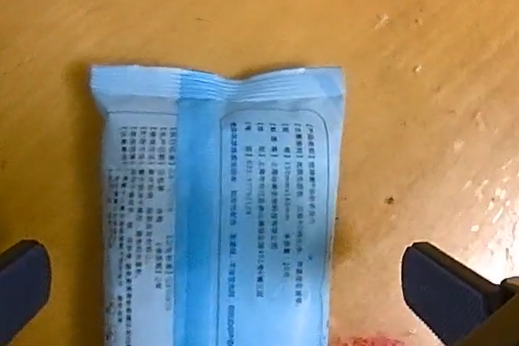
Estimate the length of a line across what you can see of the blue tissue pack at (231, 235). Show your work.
True span ≈ 6.5 cm
Opposite edges: (105, 240), (332, 232)
Span in the image = √((332 − 105)² + (240 − 232)²) = 227 px
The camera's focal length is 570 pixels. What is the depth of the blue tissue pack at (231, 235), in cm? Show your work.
Distance = focal length × true span ÷ span in the image = 570 × 6.5 ÷ 227 = 16.3 cm
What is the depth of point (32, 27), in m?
0.183
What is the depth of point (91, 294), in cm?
17.3
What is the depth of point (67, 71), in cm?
18.1
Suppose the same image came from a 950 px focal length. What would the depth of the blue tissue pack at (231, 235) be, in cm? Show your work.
Distance = focal length × true span ÷ span in the image = 950 × 6.5 ÷ 227 = 27.2 cm
